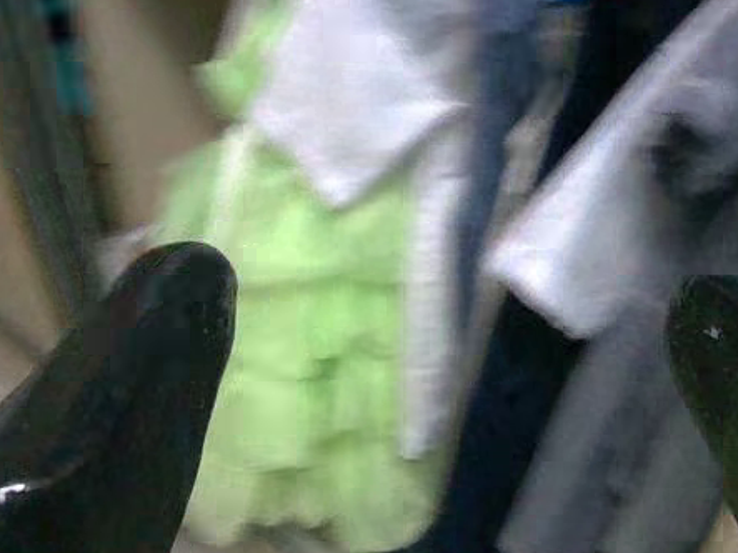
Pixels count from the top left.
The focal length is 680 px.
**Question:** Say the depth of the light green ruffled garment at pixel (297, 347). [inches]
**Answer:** 23.7

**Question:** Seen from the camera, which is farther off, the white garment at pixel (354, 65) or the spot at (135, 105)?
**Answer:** spot at (135, 105)

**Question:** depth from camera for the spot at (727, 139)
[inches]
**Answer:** 14.0

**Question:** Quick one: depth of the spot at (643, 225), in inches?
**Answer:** 17.1

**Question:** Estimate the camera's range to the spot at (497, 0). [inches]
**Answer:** 17.1

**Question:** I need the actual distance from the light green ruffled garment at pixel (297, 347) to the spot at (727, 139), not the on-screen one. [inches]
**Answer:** 15.0

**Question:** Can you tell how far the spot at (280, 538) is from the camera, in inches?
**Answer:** 34.2

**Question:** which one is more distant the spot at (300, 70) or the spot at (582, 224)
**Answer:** spot at (300, 70)

